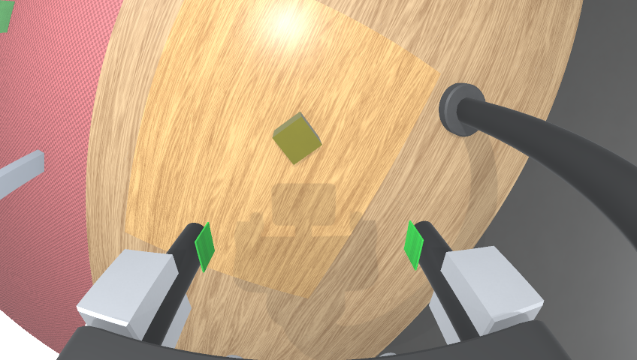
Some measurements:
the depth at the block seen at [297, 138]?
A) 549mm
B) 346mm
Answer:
B)
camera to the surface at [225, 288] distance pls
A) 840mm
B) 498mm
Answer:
B)
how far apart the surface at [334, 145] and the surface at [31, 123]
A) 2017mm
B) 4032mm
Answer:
A)
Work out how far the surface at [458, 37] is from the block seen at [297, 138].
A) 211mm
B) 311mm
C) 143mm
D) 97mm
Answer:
B)
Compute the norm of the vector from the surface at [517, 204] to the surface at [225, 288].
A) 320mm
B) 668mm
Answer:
B)
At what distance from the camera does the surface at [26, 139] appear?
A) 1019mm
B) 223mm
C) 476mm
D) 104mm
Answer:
A)
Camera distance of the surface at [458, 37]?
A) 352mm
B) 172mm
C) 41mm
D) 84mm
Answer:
A)
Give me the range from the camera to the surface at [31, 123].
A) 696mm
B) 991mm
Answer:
B)
